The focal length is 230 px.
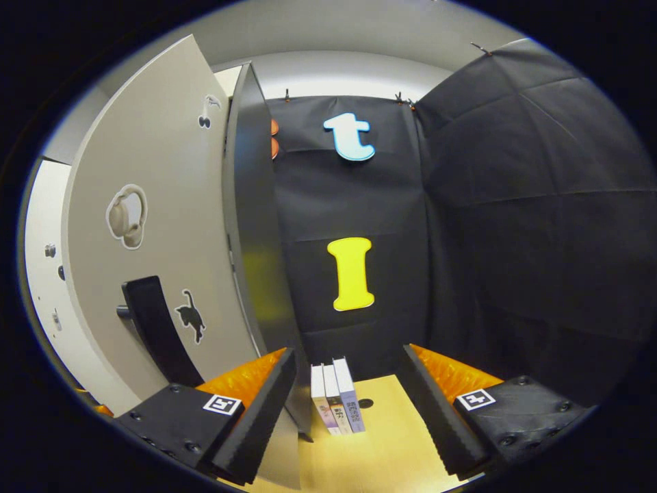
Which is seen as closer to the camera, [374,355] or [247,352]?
[247,352]

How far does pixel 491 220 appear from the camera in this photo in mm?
506

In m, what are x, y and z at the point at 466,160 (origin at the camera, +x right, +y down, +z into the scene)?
(0.446, -0.328, 0.563)

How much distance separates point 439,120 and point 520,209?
0.515 meters

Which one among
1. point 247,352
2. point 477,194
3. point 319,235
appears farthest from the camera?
point 319,235

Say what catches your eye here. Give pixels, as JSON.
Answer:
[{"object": "light wood floor", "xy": [378, 452]}]

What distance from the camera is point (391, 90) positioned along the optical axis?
82.2 centimetres

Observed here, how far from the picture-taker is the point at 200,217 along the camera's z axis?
23.2 centimetres

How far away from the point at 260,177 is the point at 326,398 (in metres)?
0.559

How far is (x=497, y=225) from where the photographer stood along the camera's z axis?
0.486 m

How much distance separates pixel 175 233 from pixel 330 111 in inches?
35.56

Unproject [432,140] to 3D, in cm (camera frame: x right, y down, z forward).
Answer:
(40.7, -49.4, 71.3)

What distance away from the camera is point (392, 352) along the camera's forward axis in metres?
0.809

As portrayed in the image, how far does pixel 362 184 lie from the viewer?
31.09 inches

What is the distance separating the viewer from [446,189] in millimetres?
688

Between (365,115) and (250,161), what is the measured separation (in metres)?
0.723

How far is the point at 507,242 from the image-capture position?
1.489 ft

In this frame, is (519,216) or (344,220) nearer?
(519,216)
